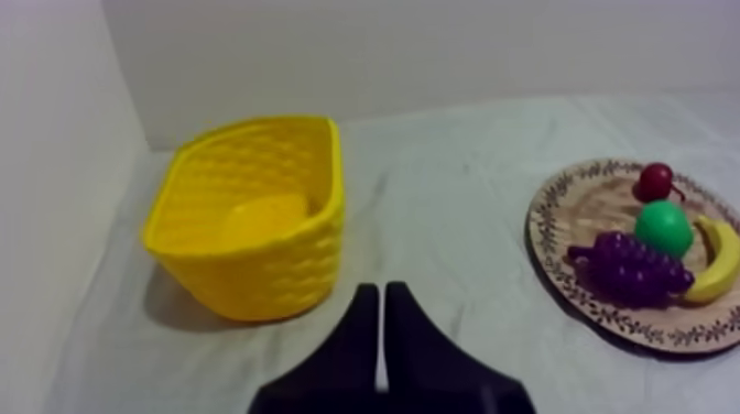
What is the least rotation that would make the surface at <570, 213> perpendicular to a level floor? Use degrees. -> Approx. 82°
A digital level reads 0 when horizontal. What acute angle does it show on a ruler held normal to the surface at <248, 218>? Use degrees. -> Approx. 79°
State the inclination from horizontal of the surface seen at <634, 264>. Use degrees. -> Approx. 25°
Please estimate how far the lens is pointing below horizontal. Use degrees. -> Approx. 38°
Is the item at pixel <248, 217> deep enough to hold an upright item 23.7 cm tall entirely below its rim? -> Nope
